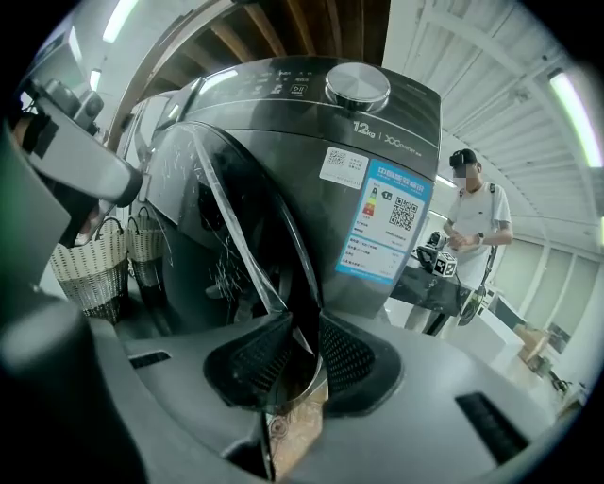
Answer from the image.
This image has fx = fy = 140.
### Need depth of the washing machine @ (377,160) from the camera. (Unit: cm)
11.2cm

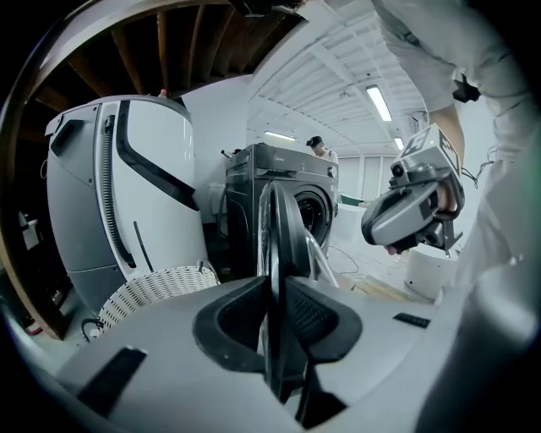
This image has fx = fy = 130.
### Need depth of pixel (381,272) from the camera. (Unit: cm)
131.8cm

